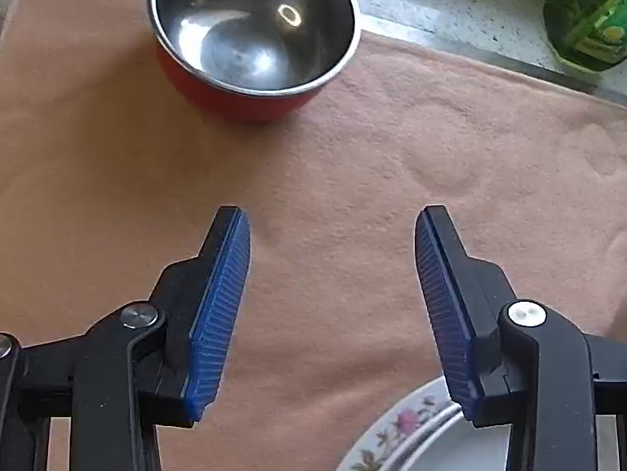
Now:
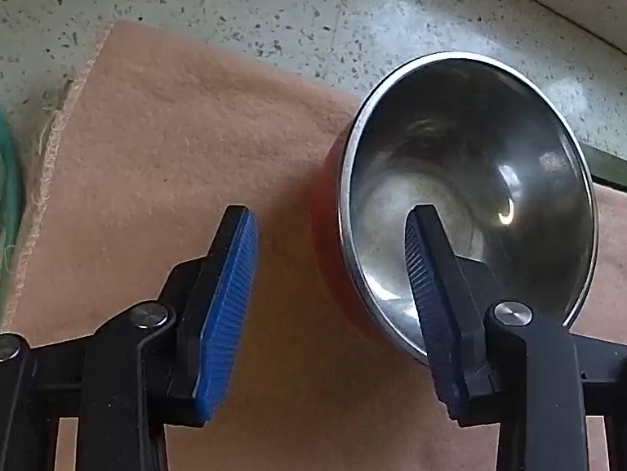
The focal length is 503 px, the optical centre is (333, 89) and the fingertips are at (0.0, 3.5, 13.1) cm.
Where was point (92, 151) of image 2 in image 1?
[31, 12]
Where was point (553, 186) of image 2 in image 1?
[328, 0]
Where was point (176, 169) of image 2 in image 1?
[80, 23]
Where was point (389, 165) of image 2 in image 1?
[192, 4]
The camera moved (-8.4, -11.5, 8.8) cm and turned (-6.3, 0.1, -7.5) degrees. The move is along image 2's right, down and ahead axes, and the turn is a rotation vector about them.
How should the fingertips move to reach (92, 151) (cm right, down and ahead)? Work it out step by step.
Match in image 1: (31, 12)
Lens distortion: too large to triangulate
Depth ≈ 15.7 cm
Right of the camera ≈ -8.2 cm
Down from the camera ≈ 2.1 cm
Offset = (right, down, depth) − fingertips = (-8.2, 2.1, 15.7) − (0.0, 3.5, 13.1) = (-8.2, -1.4, 2.6) cm
Is that point where the fingertips would close? no
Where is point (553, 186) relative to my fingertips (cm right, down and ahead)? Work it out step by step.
Match in image 1: (328, 0)
Lens distortion: large, but it has little effect on this depth
Corrected for the turn = (328, 0) rotated by (6.3, -0.1, 7.5) degrees = (343, -58)
Parallax in y = -58 − 186 = -244 px
Pixels from centre = -58 − 89 = -147 px
Depth = (focal length × move down − pixels from centre × move ahead) ÷ parallax = (503 × (-11.5) − (-147) × 8.8) ÷ (-244) = (-5784.5 − (-1293.6)) ÷ (-244) = -4490.9 ÷ (-244) = 18.4 cm
Right of the camera ≈ 8.8 cm
Down from the camera ≈ 3.9 cm
Offset = (right, down, depth) − fingertips = (8.8, 3.9, 18.4) − (0.0, 3.5, 13.1) = (8.8, 0.4, 5.3) cm
Is that point where the fingertips would close? no
